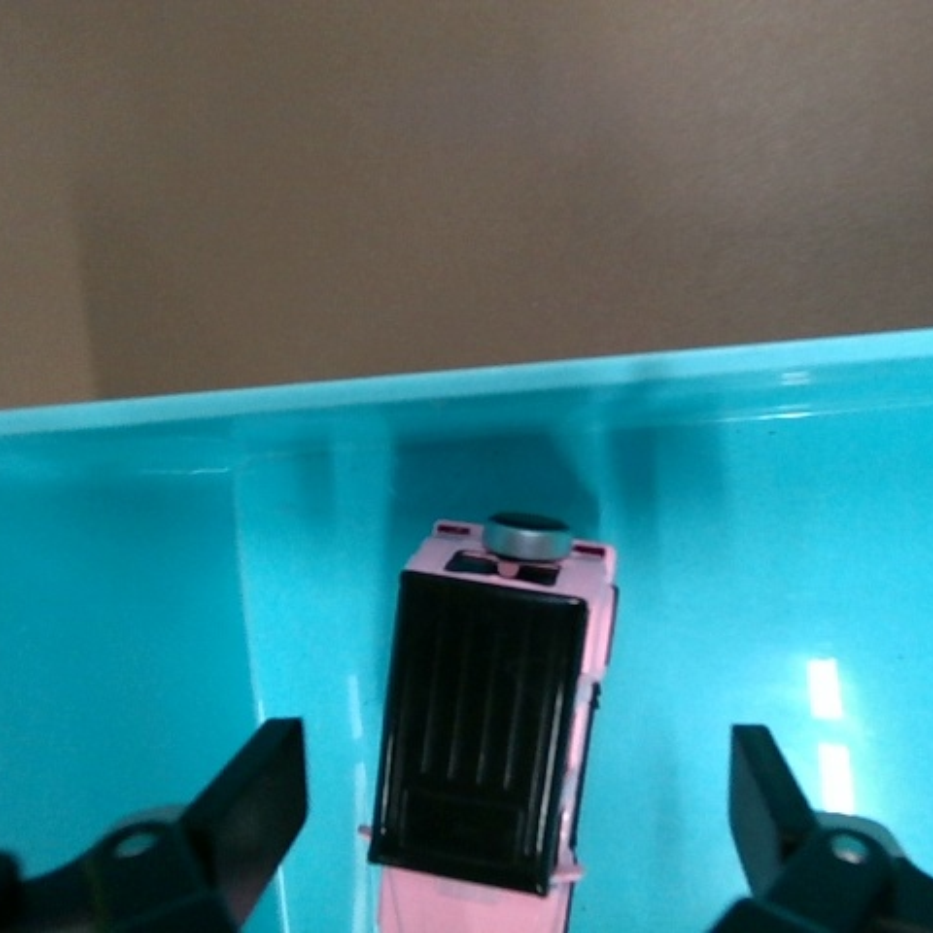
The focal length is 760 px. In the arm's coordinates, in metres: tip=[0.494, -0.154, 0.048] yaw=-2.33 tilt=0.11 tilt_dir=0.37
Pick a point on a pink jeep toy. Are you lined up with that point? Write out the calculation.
Pink jeep toy: at (506, 603)
Spot straight below the gripper: (524, 743)
Error right in the image ≈ -0.003 m
Error up in the image ≈ 0.032 m
Image right, in the arm's axes = (cos(yaw), sin(yaw)) = (cos(-2.33), sin(-2.33)) = (-0.688, -0.725)
Image up, in the arm's axes = (-sin(yaw), cos(yaw)) = (0.725, -0.688)
Move = error right × image right + error up × image up = -0.003 × (-0.688, -0.725) + 0.032 × (0.725, -0.688) = (0.025, -0.020) m
Target = tip + move = (0.494, -0.154) + (0.025, -0.020) = (0.519, -0.174) m
Length of the move = √(0.025² + (-0.020)²) = 0.032 m
Lined up (within 0.02 m)? 0.032 ≥ 0.02, so no
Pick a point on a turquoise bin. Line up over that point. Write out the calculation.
Turquoise bin: at (904, 549)
Spot straight below the gripper: (524, 743)
Error right in the image ≈ 0.097 m
Error up in the image ≈ 0.034 m
Image right, in the arm's axes = (cos(yaw), sin(yaw)) = (cos(-2.33), sin(-2.33)) = (-0.688, -0.725)
Image up, in the arm's axes = (-sin(yaw), cos(yaw)) = (0.725, -0.688)
Move = error right × image right + error up × image up = 0.097 × (-0.688, -0.725) + 0.034 × (0.725, -0.688) = (-0.042, -0.094) m
Target = tip + move = (0.494, -0.154) + (-0.042, -0.094) = (0.452, -0.248) m
Length of the move = √((-0.042)² + (-0.094)²) = 0.103 m
Lined up before the move (within 0.02 m)? 0.103 ≥ 0.02, so no
